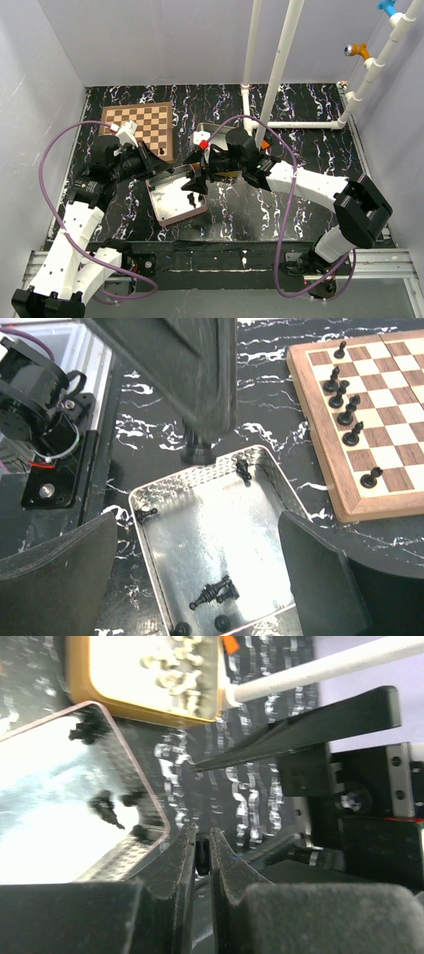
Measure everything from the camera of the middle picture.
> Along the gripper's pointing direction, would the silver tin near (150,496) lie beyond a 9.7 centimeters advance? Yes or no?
Yes
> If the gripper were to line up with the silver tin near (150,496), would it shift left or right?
Left
